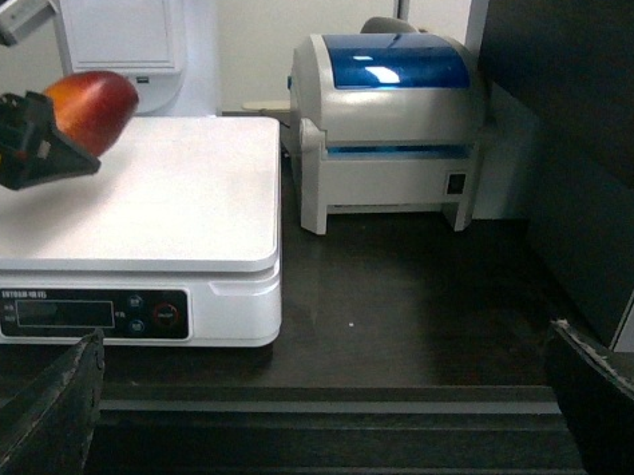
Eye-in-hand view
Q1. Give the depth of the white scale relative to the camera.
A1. 362 mm.

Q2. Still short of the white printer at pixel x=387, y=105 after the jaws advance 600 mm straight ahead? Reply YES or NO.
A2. NO.

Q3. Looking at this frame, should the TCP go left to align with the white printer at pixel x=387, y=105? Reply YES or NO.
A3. NO.

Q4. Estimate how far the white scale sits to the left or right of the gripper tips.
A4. 105 mm to the left.

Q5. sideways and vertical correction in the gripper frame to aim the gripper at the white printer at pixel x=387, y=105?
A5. 92 mm to the right, 78 mm down.

